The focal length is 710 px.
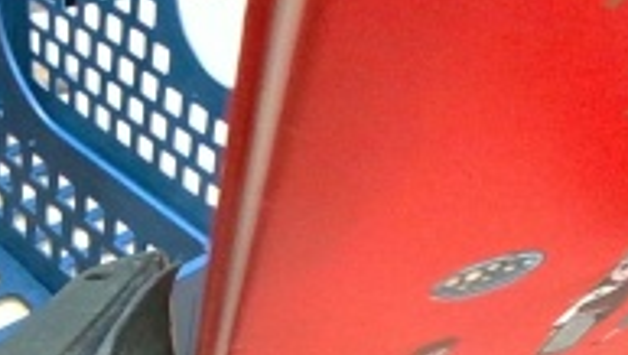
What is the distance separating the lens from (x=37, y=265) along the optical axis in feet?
1.01

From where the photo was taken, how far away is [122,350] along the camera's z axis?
0.08 meters

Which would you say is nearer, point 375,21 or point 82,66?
point 375,21

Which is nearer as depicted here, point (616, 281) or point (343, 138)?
point (343, 138)

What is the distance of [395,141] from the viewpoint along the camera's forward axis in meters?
0.06

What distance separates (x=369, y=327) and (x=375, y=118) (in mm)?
35

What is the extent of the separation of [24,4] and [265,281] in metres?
0.38

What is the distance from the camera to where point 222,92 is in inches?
12.75

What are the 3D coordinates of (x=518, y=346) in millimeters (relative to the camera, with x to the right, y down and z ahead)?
(38, 32, 127)

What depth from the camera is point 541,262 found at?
0.10 metres

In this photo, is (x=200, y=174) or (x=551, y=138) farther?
(x=200, y=174)

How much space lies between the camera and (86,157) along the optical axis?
25.7 centimetres

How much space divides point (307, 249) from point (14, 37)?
398 mm

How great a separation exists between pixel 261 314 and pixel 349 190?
1.9cm

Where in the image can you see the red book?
(590, 180)

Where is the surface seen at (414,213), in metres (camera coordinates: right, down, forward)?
(0.010, 0.004, 0.070)

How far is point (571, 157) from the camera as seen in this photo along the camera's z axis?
0.236 feet

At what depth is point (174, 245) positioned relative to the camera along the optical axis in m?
0.24
